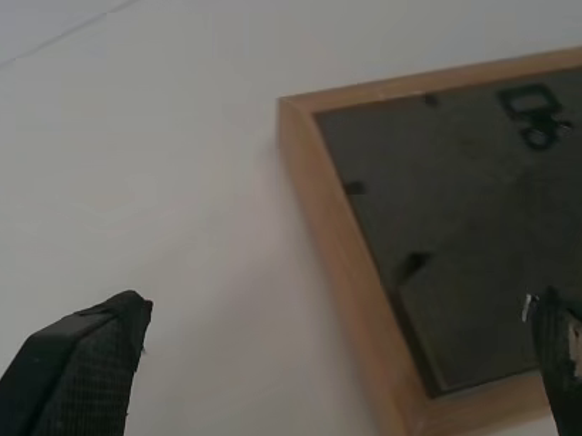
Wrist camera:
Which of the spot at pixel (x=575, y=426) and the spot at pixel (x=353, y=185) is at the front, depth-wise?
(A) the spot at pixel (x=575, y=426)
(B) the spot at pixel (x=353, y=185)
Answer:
(A) the spot at pixel (x=575, y=426)
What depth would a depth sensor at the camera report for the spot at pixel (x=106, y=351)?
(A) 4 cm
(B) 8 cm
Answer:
(B) 8 cm
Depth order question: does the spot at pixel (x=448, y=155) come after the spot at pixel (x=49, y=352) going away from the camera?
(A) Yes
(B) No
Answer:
(A) Yes
